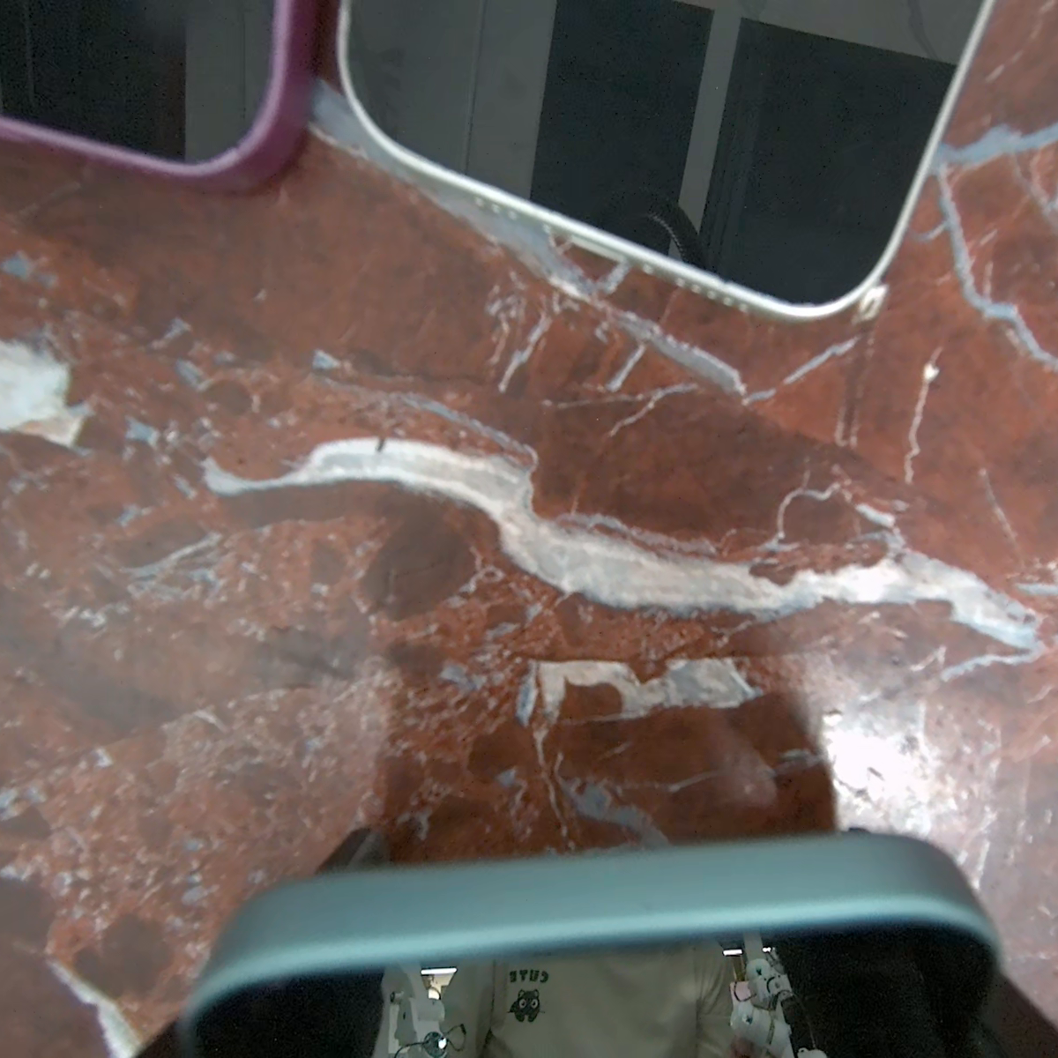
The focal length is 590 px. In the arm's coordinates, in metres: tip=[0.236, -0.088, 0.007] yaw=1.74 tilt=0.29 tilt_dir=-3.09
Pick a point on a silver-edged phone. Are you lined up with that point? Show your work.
Silver-edged phone: pixel (687, 108)
Going straight down, the gripper lands at: (609, 850)
Gap right in the picture ≈ 0.009 m
Gap up in the picture ≈ 0.100 m
Picture right, in the arm's axes = (cos(yaw), sin(yaw)) = (cos(1.74), sin(1.74)) = (-0.168, 0.986)
Picture up, in the arm's axes = (-sin(yaw), cos(yaw)) = (-0.986, -0.168)
Move = gap right × picture right + gap up × picture up = 0.009 × (-0.168, 0.986) + 0.100 × (-0.986, -0.168) = (-0.100, -0.008) m
New position = tip + move = (0.236, -0.088) + (-0.100, -0.008) = (0.136, -0.096) m
Length of the move = √((-0.100)² + (-0.008)²) = 0.100 m
Lined up (within 0.02 m)? 0.100 ≥ 0.02, so no
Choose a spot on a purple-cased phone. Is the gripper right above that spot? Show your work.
Purple-cased phone: pixel (92, 74)
Going straight down, the gripper lands at: (609, 850)
Gap right in the picture ≈ -0.062 m
Gap up in the picture ≈ 0.103 m
Picture right, in the arm's axes = (cos(yaw), sin(yaw)) = (cos(1.74), sin(1.74)) = (-0.168, 0.986)
Picture up, in the arm's axes = (-sin(yaw), cos(yaw)) = (-0.986, -0.168)
Move = gap right × picture right + gap up × picture up = -0.062 × (-0.168, 0.986) + 0.103 × (-0.986, -0.168) = (-0.091, -0.078) m
New position = tip + move = (0.236, -0.088) + (-0.091, -0.078) = (0.145, -0.166) m
Length of the move = √((-0.091)² + (-0.078)²) = 0.120 m
Lined up (within 0.02 m)? 0.120 ≥ 0.02, so no
